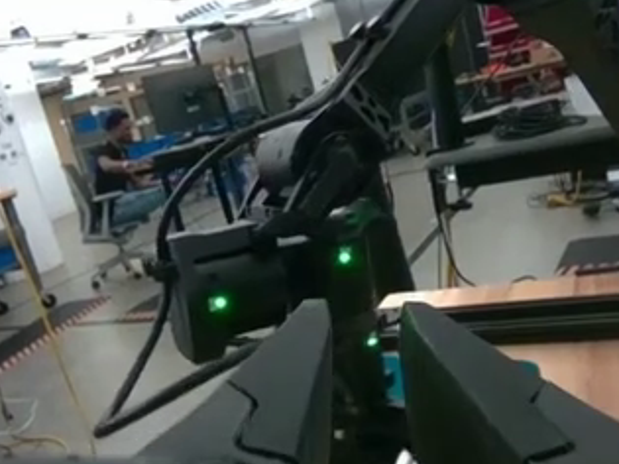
In this image, which is closer: pixel (x=435, y=453) or pixel (x=103, y=44)? -> pixel (x=435, y=453)
Quick one: depth of pixel (x=59, y=160) in m? Number only. -> 5.76
How far is pixel (x=382, y=370) from where the picture was taken in m? Number only. -> 0.42
Looking at this photo, what's the depth of pixel (x=109, y=124) in m? Number only. -> 5.37
Pixel (x=295, y=120) or pixel (x=130, y=217), which one's closer? -> pixel (x=295, y=120)
How far apart are pixel (x=103, y=44) and pixel (x=382, y=370) in real space, point to point in m? Number only. -> 5.78
